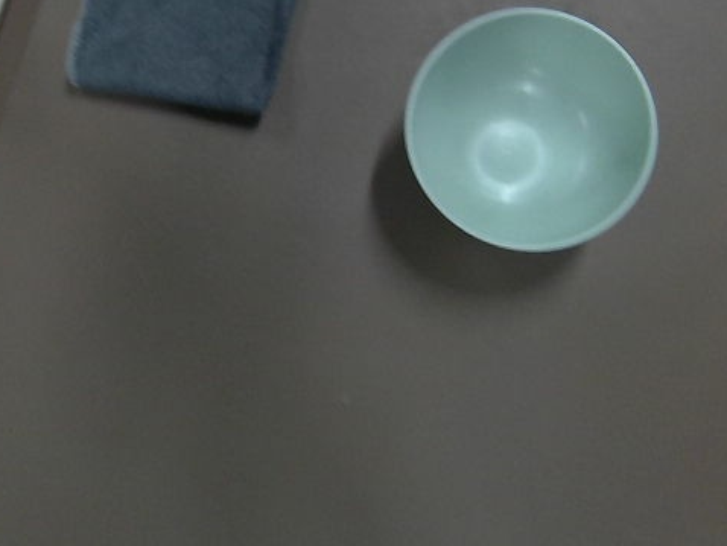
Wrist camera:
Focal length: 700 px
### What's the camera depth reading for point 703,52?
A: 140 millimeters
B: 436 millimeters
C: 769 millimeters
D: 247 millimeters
B

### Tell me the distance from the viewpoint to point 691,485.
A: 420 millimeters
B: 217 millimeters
A

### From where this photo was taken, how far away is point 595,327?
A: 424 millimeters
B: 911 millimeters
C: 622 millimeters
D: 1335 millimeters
A

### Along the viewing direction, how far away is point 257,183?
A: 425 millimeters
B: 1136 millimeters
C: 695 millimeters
A

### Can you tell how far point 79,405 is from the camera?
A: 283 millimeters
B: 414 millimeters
B

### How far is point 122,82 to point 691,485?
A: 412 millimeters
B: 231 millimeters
A

